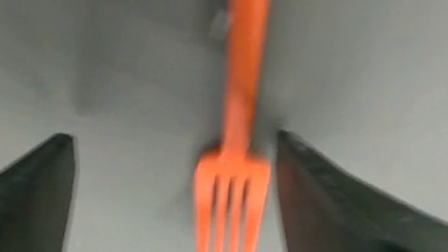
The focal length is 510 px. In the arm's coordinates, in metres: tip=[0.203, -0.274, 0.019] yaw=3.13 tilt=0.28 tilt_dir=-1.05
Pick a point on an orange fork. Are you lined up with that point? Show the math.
Orange fork: at (248, 26)
Spot straight below the gripper: (176, 127)
Offset right in the picture ≈ 0.019 m
Offset up in the picture ≈ 0.038 m
Picture right, in the arm's axes = (cos(yaw), sin(yaw)) = (cos(3.13), sin(3.13)) = (-1.000, 0.012)
Picture up, in the arm's axes = (-sin(yaw), cos(yaw)) = (-0.012, -1.000)
Move = offset right · picture right + offset up · picture up = 0.019 · (-1.000, 0.012) + 0.038 · (-0.012, -1.000) = (-0.019, -0.038) m
Target = tip + move = (0.203, -0.274) + (-0.019, -0.038) = (0.184, -0.312) m
Distance to move = √((-0.019)² + (-0.038)²) = 0.042 m
Lined up (within 0.02 m)? 0.042 ≥ 0.02, so no
